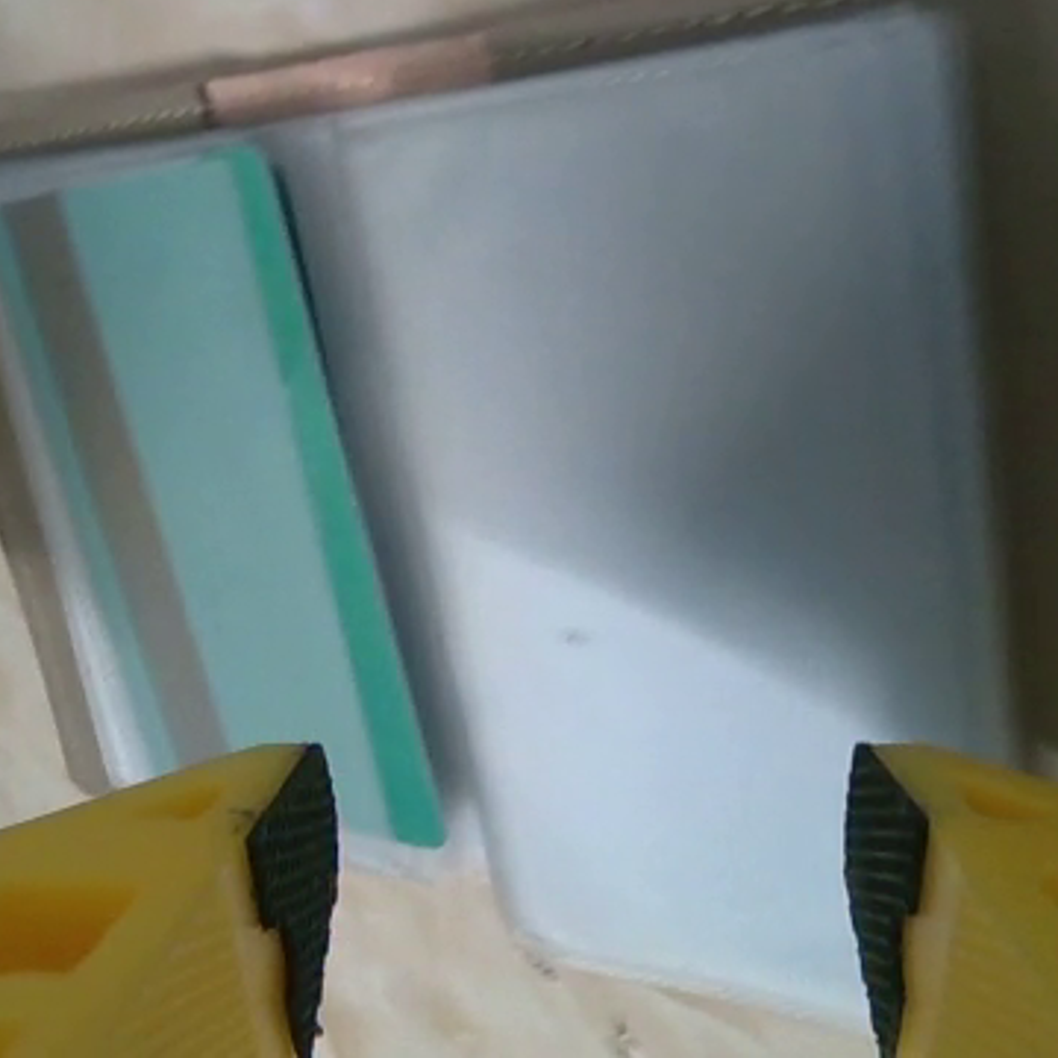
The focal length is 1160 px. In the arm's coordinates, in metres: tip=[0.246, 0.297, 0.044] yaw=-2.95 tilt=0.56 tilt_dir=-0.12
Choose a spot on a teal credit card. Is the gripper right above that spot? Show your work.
Teal credit card: pixel (151, 280)
Where the gripper would land: (721, 661)
Gap right in the image ~ -0.072 m
Gap up in the image ~ 0.031 m
Image right, in the arm's axes = (cos(yaw), sin(yaw)) = (cos(-2.95), sin(-2.95)) = (-0.982, -0.190)
Image up, in the arm's axes = (-sin(yaw), cos(yaw)) = (0.190, -0.982)
Move = gap right * image right + gap up * image up = -0.072 * (-0.982, -0.190) + 0.031 * (0.190, -0.982) = (0.077, -0.017) m
Goal = tip + move = (0.246, 0.297) + (0.077, -0.017) = (0.323, 0.280) m
Length of the move = sqrt(0.077**2 + (-0.017)**2) = 0.079 m
Lined up (within 0.02 m)? 0.079 >= 0.02, so no
